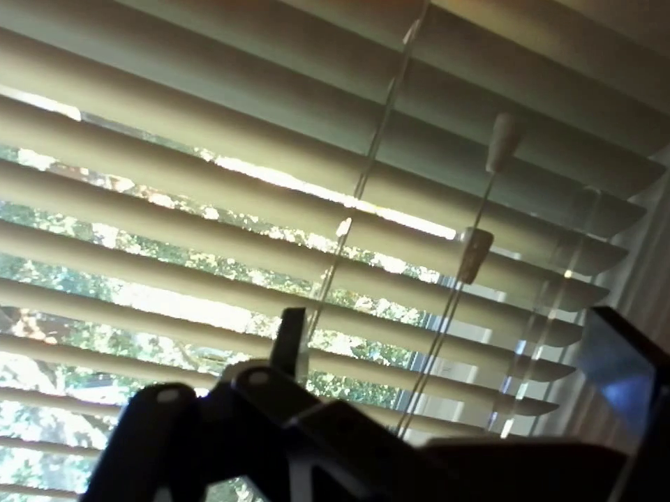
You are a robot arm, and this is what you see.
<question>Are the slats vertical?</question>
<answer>No, they run across the window.</answer>
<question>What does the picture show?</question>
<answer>A tilted view of a window with pale slatted blinds and hanging pull cords, with dark gripper parts in front and sunlit trees outside.</answer>
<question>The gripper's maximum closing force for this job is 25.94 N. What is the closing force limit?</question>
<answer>The closing force limit is 25.94 N.</answer>
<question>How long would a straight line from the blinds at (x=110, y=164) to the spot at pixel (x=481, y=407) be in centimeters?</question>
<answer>Somewhere around 19.0 cm.</answer>
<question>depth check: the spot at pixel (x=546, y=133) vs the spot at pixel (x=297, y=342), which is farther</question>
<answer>The spot at pixel (x=546, y=133) is farther.</answer>
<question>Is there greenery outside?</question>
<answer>Yes, green leaves show through the gaps.</answer>
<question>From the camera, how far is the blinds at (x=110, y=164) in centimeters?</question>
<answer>Maybe 18.3 cm.</answer>
